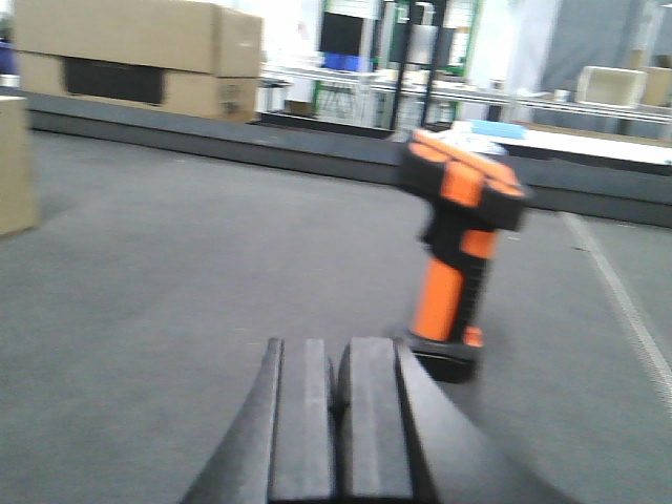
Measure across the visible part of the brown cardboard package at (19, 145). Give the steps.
Real size ≈ 15.3 cm
Opposite edges: (19, 98), (19, 230)
Size in the image = 230 − 98 = 132 px
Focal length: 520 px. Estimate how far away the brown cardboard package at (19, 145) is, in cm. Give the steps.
Distance from the camera = focal length × real size / size in the image = 520 × 15.3 / 132 = 60.3 cm
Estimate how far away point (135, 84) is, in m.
1.13
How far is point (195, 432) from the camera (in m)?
0.34
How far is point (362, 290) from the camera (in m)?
0.55
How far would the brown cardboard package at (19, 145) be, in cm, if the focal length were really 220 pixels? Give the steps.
Distance from the camera = focal length × real size / size in the image = 220 × 15.3 / 132 = 25.5 cm
